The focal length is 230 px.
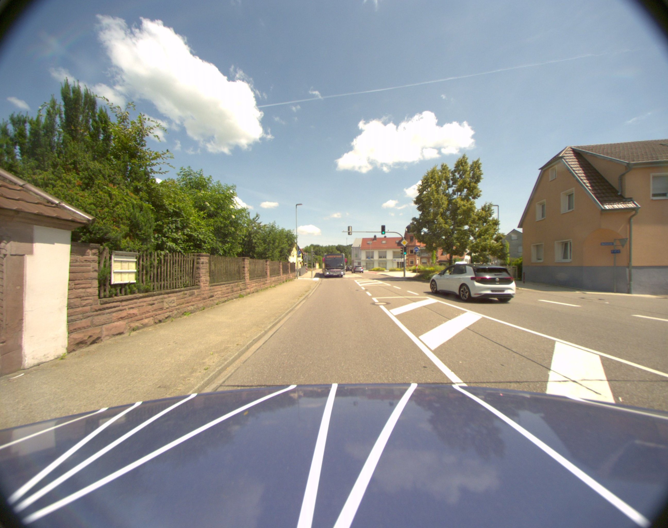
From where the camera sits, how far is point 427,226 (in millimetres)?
24201

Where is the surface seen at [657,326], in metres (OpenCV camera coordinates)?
(8.75, 1.61, 6.37)

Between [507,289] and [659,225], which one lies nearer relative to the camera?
[507,289]

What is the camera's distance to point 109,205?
481 centimetres

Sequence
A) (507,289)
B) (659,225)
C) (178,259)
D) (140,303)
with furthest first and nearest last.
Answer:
(659,225) > (507,289) > (178,259) > (140,303)

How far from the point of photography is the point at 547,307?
30.2ft

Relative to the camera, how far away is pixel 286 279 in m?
20.3

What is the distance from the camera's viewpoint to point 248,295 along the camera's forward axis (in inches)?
450

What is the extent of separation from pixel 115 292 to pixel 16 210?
2.01 metres

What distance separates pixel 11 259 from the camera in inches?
127

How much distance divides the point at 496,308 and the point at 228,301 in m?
10.4

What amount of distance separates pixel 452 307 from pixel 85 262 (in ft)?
33.6

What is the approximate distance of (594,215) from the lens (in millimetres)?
13484

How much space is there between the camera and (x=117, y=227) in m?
4.96

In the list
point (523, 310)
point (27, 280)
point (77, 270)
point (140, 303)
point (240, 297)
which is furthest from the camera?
point (240, 297)

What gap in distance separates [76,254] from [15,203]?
960mm

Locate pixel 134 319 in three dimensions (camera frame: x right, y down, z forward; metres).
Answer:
(-4.42, 1.15, 5.16)

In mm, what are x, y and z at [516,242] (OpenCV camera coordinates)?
(41820, -5498, 54149)

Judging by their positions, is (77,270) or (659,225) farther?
(659,225)

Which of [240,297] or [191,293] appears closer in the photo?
[191,293]

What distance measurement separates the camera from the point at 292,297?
38.5 ft

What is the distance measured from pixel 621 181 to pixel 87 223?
74.2 ft

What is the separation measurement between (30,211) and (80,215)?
91cm
